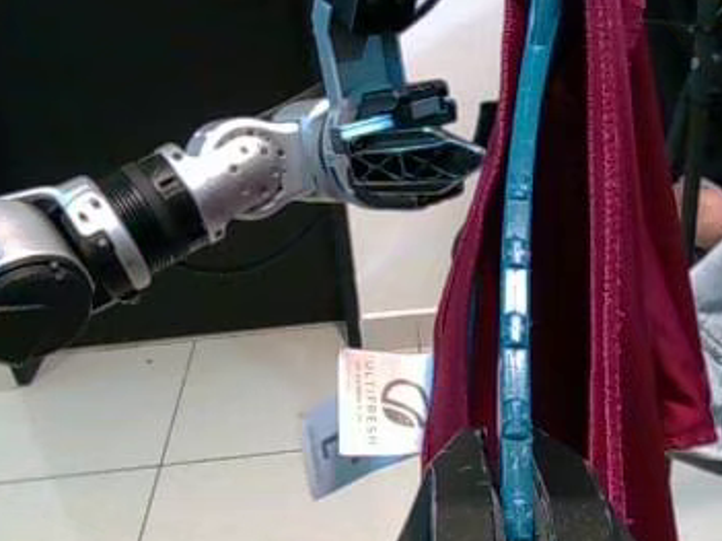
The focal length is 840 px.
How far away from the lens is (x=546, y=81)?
12.7 centimetres

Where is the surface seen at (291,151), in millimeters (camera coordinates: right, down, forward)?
(-36, -62, 454)

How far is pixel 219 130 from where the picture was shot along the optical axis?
1.495ft

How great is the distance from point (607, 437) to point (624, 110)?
0.054 metres

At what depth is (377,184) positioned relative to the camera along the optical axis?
429 millimetres

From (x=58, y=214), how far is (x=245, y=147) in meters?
0.099

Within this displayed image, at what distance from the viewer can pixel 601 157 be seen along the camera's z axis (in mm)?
134

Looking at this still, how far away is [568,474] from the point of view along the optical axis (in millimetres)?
85

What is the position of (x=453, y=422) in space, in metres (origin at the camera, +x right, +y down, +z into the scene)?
(0.015, 0.024, 0.131)

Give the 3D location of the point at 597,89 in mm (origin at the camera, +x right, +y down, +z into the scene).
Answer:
(38, -29, 134)

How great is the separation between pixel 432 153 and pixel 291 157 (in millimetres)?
81

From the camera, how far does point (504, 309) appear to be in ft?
0.341

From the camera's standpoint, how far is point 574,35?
14.0cm

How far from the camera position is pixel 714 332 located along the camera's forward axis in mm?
639

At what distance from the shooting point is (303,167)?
457 millimetres
